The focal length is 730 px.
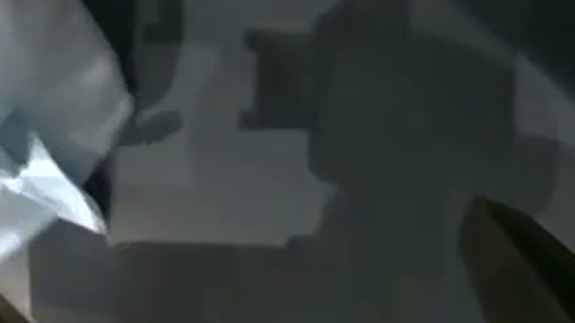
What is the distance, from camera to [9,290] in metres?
0.176

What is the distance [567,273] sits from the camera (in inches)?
4.36

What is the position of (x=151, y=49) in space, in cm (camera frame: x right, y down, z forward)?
(-3.6, -2.9, 19.1)

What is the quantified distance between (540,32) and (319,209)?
2.75 inches

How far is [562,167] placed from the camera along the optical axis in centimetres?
19.7

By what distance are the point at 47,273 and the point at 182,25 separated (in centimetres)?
7.3

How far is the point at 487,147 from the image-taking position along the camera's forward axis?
0.196m

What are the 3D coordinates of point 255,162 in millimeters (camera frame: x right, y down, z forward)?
(-9, 1, 188)

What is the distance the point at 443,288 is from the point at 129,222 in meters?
0.079

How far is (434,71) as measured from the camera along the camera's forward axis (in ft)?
0.650

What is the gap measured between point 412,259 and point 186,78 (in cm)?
7.2

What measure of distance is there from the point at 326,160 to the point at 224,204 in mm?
28

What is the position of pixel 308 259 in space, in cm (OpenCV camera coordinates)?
(0.5, 2.5, 18.5)

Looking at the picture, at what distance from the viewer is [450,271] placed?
18.9cm

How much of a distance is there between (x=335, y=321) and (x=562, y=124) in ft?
0.241

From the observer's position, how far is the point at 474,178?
19.4cm

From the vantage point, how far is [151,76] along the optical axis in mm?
189

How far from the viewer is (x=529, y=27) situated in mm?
203
